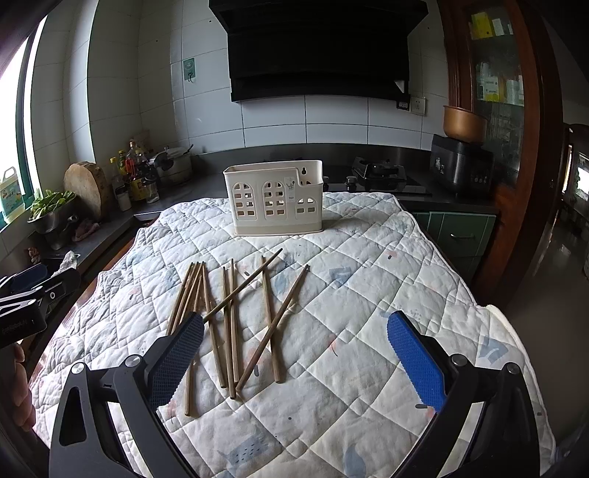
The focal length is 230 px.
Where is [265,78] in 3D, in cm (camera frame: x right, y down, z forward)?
(-13.4, -83.6, 86.3)

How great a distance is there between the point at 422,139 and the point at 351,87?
514mm

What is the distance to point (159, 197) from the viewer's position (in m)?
0.900

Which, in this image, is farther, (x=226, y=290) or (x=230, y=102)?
(x=230, y=102)

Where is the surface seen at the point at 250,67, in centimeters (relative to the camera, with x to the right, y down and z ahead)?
(-20.5, -87.2, 80.4)

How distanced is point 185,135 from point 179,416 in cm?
132.4

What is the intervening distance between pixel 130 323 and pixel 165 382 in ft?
1.004

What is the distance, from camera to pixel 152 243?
49.5 cm

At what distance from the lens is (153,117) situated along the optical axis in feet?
3.241

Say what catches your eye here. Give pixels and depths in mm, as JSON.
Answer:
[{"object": "stove", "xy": [379, 175], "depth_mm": 881}, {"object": "cooker", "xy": [460, 166], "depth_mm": 687}]

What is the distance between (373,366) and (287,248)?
0.889 ft

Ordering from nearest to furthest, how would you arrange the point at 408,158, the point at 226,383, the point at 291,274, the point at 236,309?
the point at 226,383 → the point at 236,309 → the point at 291,274 → the point at 408,158

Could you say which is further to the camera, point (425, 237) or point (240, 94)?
point (240, 94)

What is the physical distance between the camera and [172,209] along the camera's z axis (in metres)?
0.668

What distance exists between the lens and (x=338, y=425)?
168 mm

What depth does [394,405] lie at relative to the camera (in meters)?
0.177

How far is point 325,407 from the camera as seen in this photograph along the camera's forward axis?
18.6cm

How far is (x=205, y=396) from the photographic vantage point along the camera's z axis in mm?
196
